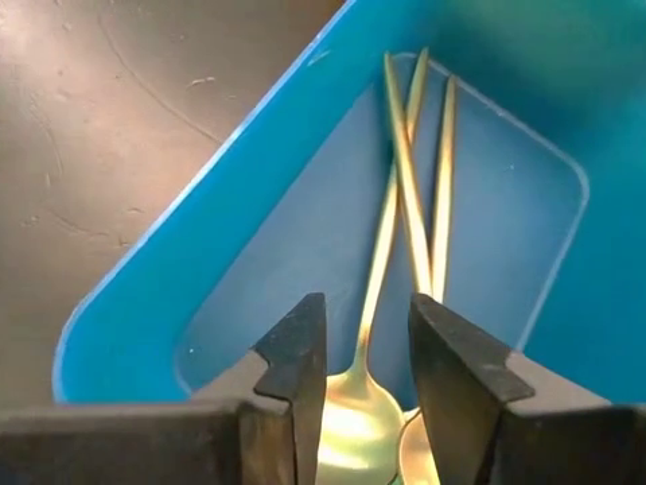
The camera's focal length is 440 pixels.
Question: If the gripper moves 0.04 m in the direction it points, is it still short of the blue tray @ 604,210, or not? Yes or no?
Answer: Yes

Question: What lateral correction lines the TCP up with the blue tray @ 604,210?
Answer: 0.106 m right, roughly.

Question: What is the forward (approach-axis) distance from the jaw tips to the gold spoon @ 362,412?
Answer: About 0.013 m, forward only.

